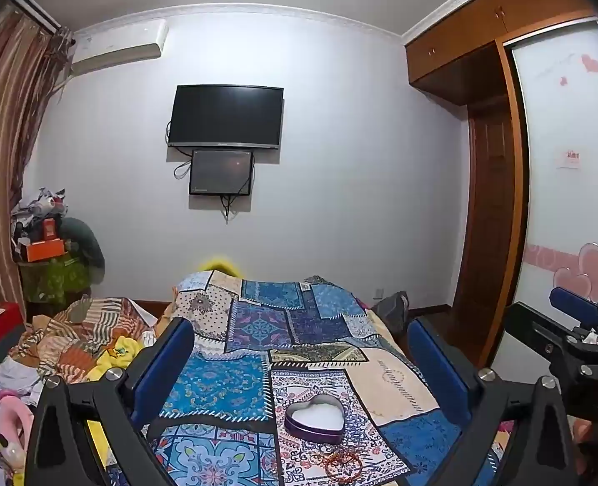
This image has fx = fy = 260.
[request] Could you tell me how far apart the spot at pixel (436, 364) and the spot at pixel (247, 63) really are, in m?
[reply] About 2.0m, straight-line.
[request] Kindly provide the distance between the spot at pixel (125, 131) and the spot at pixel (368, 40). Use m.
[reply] I'd say 2.0m.
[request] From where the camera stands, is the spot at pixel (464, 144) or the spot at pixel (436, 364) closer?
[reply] Should be the spot at pixel (436, 364).
